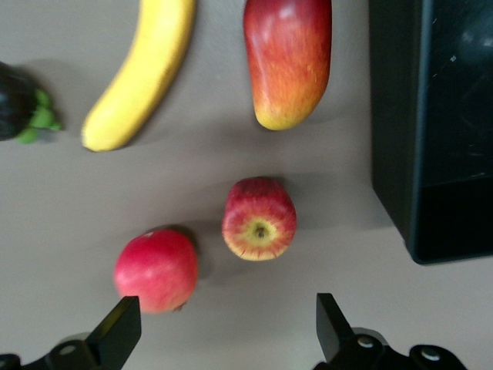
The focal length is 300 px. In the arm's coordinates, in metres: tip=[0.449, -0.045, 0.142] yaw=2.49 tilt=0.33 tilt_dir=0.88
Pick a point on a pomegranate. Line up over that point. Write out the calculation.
Pomegranate: pixel (157, 269)
Spot straight below the gripper: (237, 219)
Offset right in the image: about -0.074 m
Offset up in the image: about -0.050 m
Image right, in the arm's axes = (cos(yaw), sin(yaw)) = (cos(2.49), sin(2.49)) = (-0.795, 0.606)
Image up, in the arm's axes = (-sin(yaw), cos(yaw)) = (-0.606, -0.795)
Move = offset right * image right + offset up * image up = -0.074 * (-0.795, 0.606) + (-0.050) * (-0.606, -0.795) = (0.089, -0.005) m
Target = tip + move = (0.449, -0.045) + (0.089, -0.005) = (0.538, -0.050) m
Distance to move = sqrt(0.089^2 + (-0.005)^2) = 0.089 m
Lined up before moving (within 0.02 m)? 0.089 >= 0.02, so no
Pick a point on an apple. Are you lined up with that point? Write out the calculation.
Apple: pixel (259, 218)
Spot straight below the gripper: (237, 219)
Offset right in the image: about 0.019 m
Offset up in the image: about 0.000 m
Image right, in the arm's axes = (cos(yaw), sin(yaw)) = (cos(2.49), sin(2.49)) = (-0.795, 0.606)
Image up, in the arm's axes = (-sin(yaw), cos(yaw)) = (-0.606, -0.795)
Move = offset right * image right + offset up * image up = 0.019 * (-0.795, 0.606) + 0.000 * (-0.606, -0.795) = (-0.015, 0.012) m
Target = tip + move = (0.449, -0.045) + (-0.015, 0.012) = (0.434, -0.033) m
Distance to move = sqrt((-0.015)^2 + 0.012^2) = 0.019 m
Lined up (within 0.02 m)? 0.019 < 0.02, so yes
